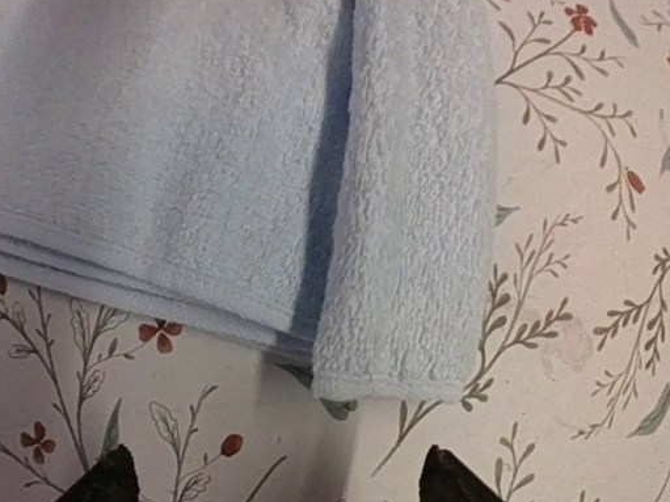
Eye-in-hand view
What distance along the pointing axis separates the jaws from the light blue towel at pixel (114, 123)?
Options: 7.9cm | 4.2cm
7.9cm
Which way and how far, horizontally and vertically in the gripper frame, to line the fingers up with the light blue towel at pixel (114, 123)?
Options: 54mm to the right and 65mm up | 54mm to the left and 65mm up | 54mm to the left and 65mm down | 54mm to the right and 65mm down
54mm to the left and 65mm up
